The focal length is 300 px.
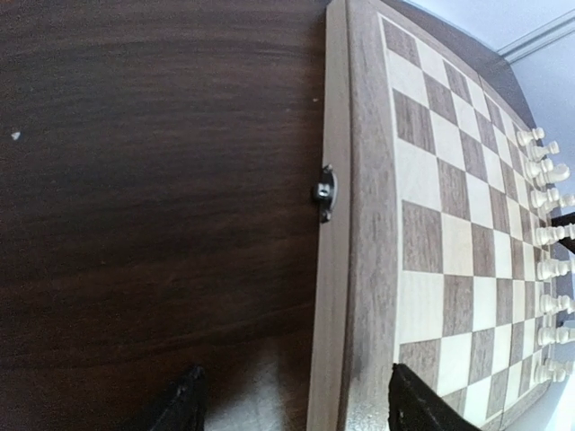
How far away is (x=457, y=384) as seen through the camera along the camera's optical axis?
0.125 m

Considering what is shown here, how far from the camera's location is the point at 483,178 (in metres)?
0.169

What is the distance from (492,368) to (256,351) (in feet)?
0.478

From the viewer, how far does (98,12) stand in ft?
0.321

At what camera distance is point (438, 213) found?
5.37 inches

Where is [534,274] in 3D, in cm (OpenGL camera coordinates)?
(19.8, -4.2, -19.6)

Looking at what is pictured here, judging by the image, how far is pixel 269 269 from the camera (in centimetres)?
11.8

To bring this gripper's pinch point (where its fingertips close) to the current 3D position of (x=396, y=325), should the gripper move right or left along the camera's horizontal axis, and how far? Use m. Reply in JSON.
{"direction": "right", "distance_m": 0.039}

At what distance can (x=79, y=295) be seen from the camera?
83 millimetres

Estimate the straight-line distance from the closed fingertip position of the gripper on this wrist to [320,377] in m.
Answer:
0.021

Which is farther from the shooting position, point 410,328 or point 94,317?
point 410,328

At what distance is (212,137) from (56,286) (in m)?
0.082

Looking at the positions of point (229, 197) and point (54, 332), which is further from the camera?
point (229, 197)

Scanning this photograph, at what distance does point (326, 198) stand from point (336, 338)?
5.7 centimetres

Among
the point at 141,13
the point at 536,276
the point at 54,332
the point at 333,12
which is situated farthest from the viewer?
the point at 536,276

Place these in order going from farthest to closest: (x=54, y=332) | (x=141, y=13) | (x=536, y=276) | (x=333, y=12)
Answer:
(x=536, y=276) > (x=333, y=12) > (x=141, y=13) > (x=54, y=332)

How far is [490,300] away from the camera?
0.150 meters

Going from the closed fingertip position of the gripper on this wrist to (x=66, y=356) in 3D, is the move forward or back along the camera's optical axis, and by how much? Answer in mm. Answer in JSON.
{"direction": "back", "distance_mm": 17}

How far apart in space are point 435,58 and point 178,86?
168mm

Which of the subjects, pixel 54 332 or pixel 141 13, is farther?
pixel 141 13

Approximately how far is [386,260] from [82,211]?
115 mm

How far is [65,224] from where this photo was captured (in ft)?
0.276

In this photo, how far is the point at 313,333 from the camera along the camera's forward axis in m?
0.122

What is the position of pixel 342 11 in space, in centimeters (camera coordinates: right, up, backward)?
(2.7, 12.3, -14.3)

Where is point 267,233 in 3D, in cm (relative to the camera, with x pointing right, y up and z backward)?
(-1.1, -0.3, -12.0)

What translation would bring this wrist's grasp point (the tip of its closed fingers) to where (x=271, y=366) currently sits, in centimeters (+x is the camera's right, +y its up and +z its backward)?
(-1.1, -0.3, -1.7)

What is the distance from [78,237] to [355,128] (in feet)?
0.375
